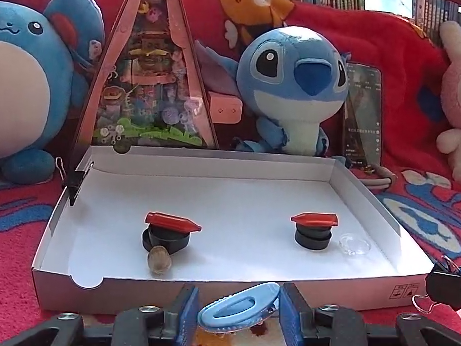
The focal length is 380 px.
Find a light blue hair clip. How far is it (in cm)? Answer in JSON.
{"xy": [239, 312], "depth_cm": 14.2}
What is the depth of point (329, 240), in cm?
33.8
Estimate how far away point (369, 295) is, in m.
0.262
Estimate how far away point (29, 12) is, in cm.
32.5
